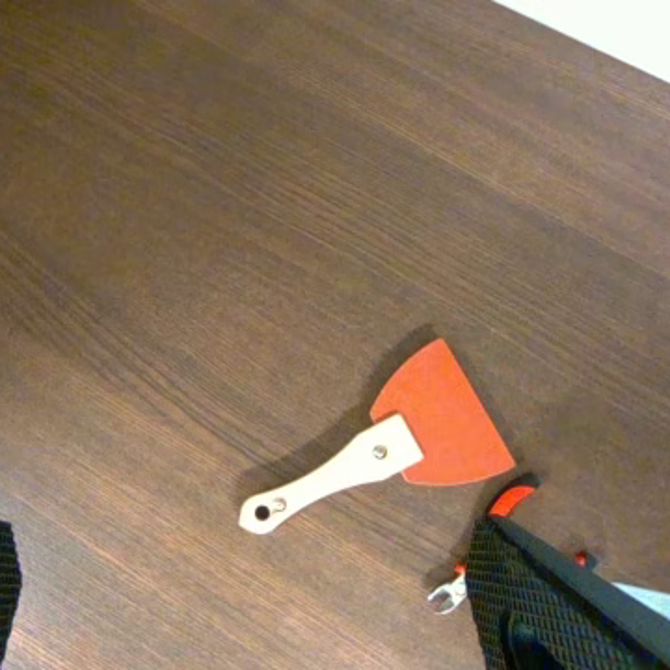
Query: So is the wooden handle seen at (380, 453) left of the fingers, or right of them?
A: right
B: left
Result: A
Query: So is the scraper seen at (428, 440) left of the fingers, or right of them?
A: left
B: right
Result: B
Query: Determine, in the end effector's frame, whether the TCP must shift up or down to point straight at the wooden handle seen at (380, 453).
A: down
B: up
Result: A
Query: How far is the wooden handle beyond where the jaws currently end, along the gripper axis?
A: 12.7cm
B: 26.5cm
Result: B
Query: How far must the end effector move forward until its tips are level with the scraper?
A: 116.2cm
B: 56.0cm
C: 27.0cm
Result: C
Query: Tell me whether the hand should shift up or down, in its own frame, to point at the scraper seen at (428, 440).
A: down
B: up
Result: A
